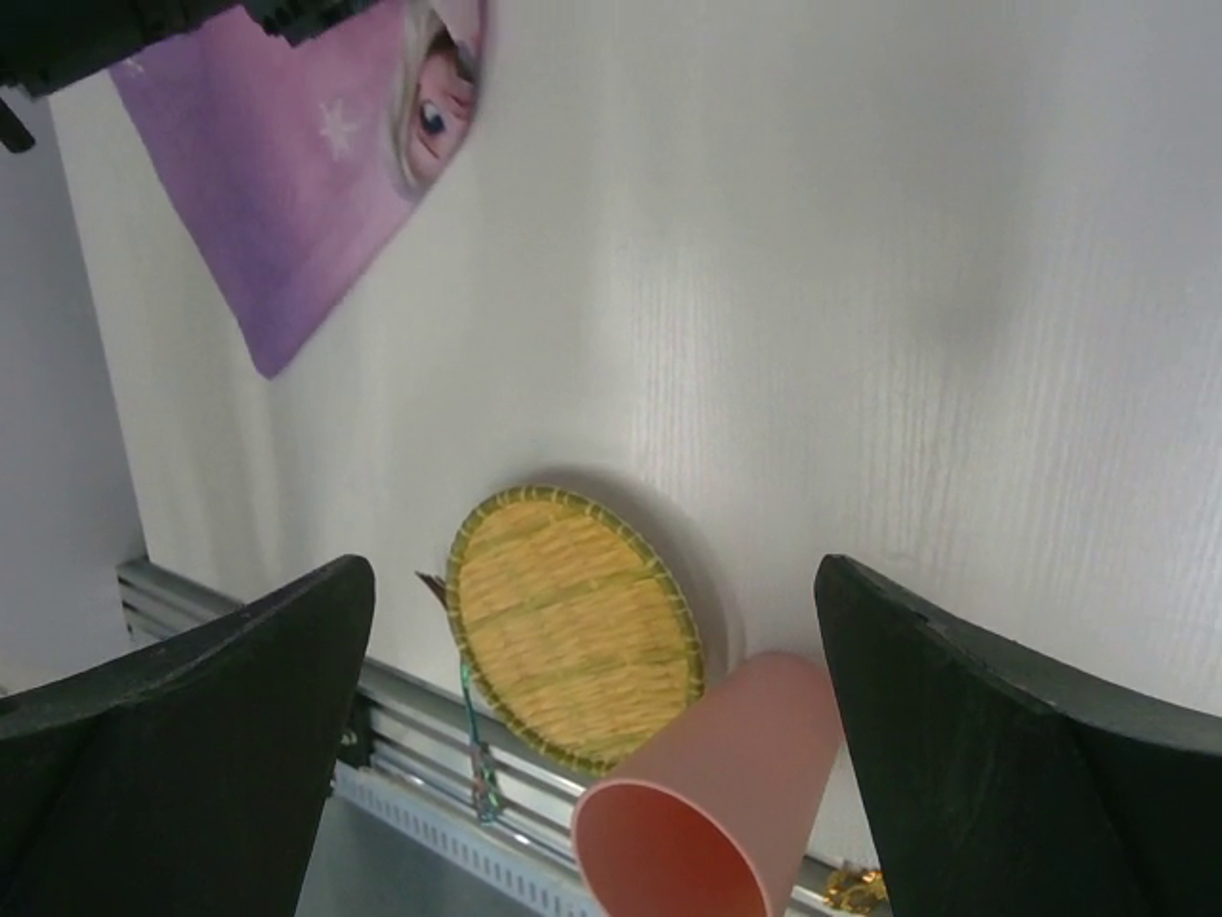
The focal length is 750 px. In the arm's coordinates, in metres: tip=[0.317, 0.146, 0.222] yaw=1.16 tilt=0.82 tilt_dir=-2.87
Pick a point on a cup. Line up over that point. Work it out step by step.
Cup: pixel (684, 858)
Where the gripper would land: (869, 406)
Error right in the image ≈ -0.038 m
Error up in the image ≈ -0.189 m
Image right, in the arm's axes = (cos(yaw), sin(yaw)) = (cos(1.16), sin(1.16)) = (0.399, 0.917)
Image up, in the arm's axes = (-sin(yaw), cos(yaw)) = (-0.917, 0.399)
Move = error right × image right + error up × image up = -0.038 × (0.399, 0.917) + (-0.189) × (-0.917, 0.399) = (0.158, -0.110) m
New position = tip + move = (0.317, 0.146) + (0.158, -0.110) = (0.475, 0.036) m
Length of the move = √(0.158² + (-0.110)²) = 0.193 m
Lined up to begin with (within 0.02 m)? 0.193 ≥ 0.02, so no
